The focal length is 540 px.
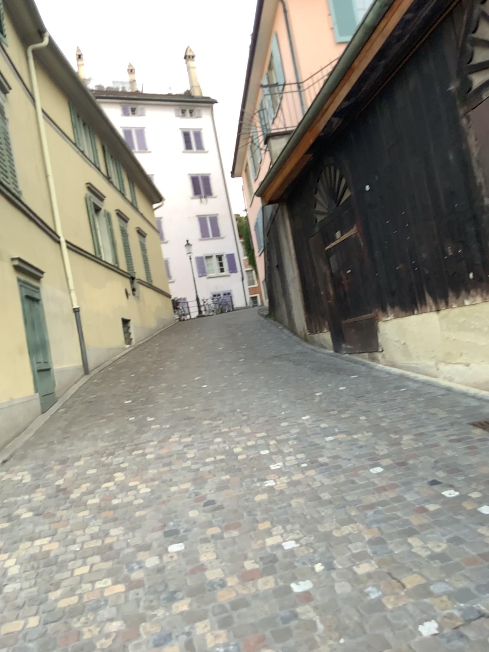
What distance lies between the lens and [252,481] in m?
4.00

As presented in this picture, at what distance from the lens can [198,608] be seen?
2.51 m

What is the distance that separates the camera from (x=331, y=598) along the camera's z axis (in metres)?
2.44

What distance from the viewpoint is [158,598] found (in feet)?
8.68

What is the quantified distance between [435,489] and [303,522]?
872 millimetres

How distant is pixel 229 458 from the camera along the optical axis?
180 inches

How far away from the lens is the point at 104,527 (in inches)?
140

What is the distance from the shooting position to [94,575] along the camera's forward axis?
2957 millimetres

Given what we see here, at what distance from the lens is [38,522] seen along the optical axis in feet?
12.5

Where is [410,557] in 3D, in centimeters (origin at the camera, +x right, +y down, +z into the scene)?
(81, 115, 267)

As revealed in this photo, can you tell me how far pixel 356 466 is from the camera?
4.00 metres

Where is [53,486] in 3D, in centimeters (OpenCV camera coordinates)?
(-161, 136, 455)

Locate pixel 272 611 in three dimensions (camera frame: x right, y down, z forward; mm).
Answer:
(121, 1281, 2418)

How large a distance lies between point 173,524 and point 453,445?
217 centimetres
